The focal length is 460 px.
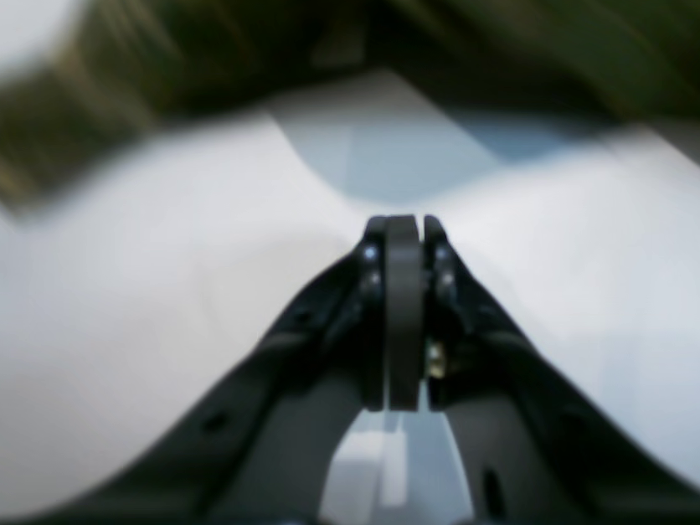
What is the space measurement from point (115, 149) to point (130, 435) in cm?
8.5

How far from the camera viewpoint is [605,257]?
12.4cm

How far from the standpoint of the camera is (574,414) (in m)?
0.060

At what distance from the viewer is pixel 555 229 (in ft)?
0.422

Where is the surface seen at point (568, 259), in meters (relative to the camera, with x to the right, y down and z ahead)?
(0.064, -0.001, 0.126)

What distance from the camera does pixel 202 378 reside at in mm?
130

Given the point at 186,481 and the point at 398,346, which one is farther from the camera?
the point at 398,346

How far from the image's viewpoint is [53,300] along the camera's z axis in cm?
14.1

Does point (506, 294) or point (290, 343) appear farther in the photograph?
point (506, 294)

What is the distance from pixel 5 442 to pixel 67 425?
0.019 metres

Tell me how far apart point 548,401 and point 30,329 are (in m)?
0.143

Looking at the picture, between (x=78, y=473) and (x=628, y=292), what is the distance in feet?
0.526

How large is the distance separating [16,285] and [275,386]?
11.4cm

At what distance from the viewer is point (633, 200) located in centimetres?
12.5

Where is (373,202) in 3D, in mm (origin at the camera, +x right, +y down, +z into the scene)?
(8, -18, 141)

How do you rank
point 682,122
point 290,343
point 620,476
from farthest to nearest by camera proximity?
1. point 682,122
2. point 290,343
3. point 620,476

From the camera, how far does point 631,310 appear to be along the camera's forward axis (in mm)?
120

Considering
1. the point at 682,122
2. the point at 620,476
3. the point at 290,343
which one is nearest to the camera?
the point at 620,476

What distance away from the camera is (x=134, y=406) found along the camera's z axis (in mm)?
131

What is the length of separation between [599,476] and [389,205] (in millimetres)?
100

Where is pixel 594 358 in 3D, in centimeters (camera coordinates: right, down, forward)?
(6.9, 2.7, 12.0)

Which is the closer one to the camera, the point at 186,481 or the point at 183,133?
the point at 186,481

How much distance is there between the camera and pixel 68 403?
5.31 inches
